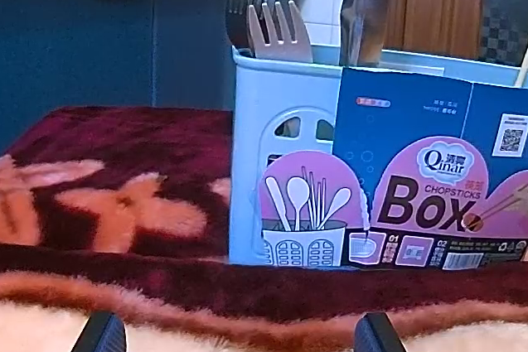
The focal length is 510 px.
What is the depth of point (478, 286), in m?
0.250
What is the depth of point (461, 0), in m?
1.374
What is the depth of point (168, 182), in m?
0.369
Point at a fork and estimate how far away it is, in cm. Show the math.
Location: (276, 39)
Edges: (249, 35), (305, 31)
Apparent span = √((305 − 249)² + (35 − 31)²) = 56 px
Actual span ≈ 2.5 cm
Distance from the camera = focal length × actual span / apparent span = 510 × 2.5 / 56 = 22.8 cm
